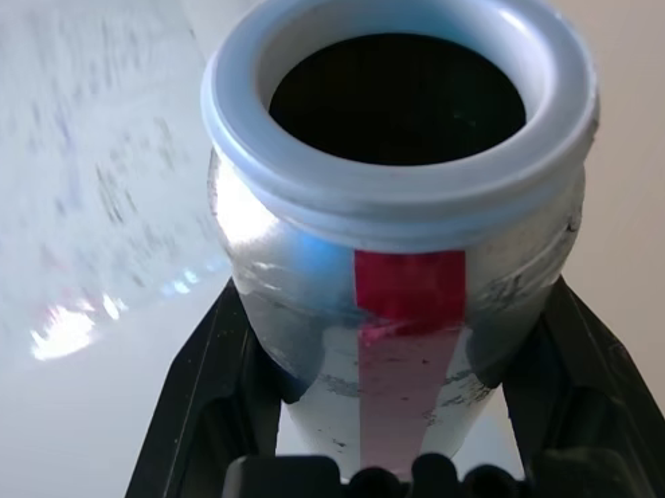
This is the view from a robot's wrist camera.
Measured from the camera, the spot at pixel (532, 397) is 8.7 centimeters away.
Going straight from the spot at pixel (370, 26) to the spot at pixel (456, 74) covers 1.5 centimeters.
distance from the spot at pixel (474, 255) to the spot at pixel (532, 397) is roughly 4.1 centimeters
